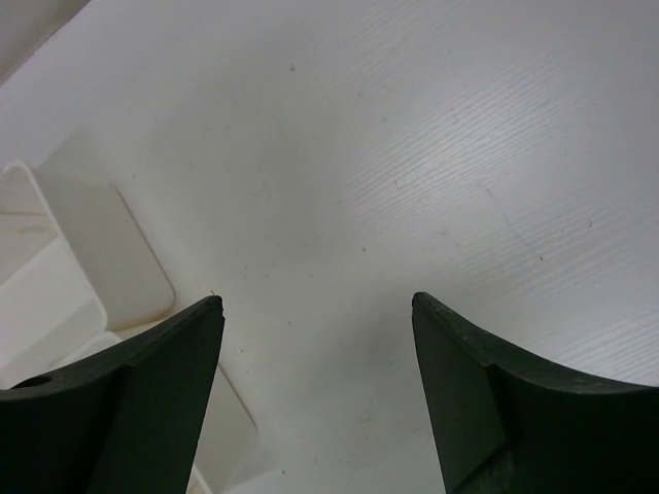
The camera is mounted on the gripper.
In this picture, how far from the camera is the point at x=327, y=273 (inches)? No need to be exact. 13 in or so.
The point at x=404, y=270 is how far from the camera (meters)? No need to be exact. It's about 0.30 m away.
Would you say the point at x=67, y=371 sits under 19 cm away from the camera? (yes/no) yes
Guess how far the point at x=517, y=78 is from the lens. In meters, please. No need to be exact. The point at x=517, y=78 sits about 0.27 m away.
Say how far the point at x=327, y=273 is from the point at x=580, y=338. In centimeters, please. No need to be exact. Roughly 18 cm.
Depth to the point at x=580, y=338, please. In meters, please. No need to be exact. Looks like 0.27 m.
